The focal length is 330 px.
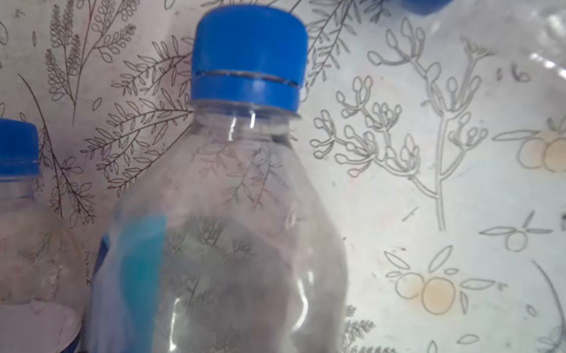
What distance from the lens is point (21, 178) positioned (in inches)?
3.66

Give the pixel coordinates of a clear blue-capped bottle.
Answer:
[214,279]

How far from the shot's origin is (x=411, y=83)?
0.420 ft

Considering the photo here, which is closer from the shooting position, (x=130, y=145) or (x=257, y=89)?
(x=257, y=89)

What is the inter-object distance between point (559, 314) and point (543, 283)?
0.038ft

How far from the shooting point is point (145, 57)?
0.120 metres

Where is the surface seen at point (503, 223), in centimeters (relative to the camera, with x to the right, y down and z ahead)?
(7.3, 1.5, 13.4)

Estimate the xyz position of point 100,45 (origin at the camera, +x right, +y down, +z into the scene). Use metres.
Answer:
(-0.072, -0.048, 0.119)

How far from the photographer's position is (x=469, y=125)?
13.1 cm

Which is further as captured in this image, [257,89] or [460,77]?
[460,77]

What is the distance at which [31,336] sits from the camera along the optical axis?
3.43 inches

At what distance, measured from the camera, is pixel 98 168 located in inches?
4.83

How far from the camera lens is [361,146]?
5.07 inches

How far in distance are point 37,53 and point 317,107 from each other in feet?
0.372

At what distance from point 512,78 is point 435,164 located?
3.4 centimetres

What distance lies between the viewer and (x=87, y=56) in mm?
119
